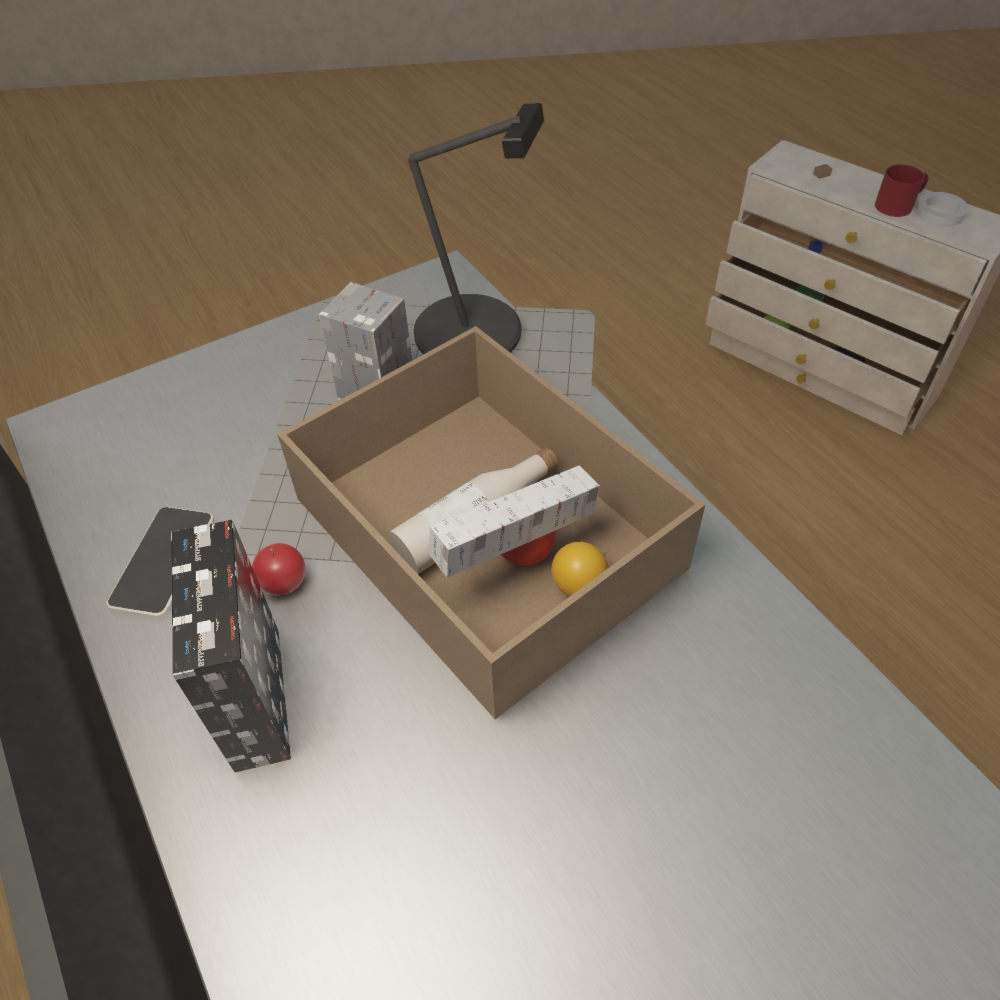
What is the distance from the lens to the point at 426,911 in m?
0.817

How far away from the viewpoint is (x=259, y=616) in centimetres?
89.8

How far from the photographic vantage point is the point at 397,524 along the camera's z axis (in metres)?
1.102

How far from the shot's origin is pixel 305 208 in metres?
3.230

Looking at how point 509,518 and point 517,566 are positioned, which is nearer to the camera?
point 509,518

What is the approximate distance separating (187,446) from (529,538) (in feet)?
1.723

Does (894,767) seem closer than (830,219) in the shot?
Yes

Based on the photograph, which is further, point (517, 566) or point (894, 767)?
point (517, 566)

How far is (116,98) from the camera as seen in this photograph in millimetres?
3813

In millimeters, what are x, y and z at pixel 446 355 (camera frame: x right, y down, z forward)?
(-69, -187, 1146)

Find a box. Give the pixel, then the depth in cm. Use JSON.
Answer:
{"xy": [227, 646], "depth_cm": 76.4}

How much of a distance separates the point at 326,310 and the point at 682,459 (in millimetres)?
1503

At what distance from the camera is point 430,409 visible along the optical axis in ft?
3.909

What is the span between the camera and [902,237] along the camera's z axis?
6.959ft

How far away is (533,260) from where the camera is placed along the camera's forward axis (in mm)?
2993

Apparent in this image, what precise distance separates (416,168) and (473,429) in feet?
1.131

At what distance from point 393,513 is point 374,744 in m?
0.305

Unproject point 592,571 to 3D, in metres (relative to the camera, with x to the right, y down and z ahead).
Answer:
(0.102, 0.079, 0.979)

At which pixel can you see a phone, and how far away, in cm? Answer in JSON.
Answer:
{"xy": [153, 565], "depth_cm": 106.7}
